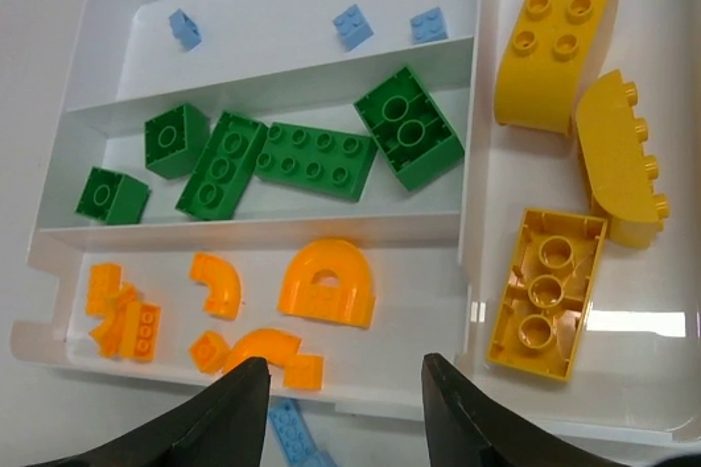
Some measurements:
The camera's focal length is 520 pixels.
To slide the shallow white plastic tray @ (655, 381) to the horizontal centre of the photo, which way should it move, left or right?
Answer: left
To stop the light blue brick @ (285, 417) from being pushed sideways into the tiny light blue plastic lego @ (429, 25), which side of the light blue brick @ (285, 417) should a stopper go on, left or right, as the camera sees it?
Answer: right
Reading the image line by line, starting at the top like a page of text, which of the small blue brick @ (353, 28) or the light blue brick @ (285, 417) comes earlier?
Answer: the small blue brick
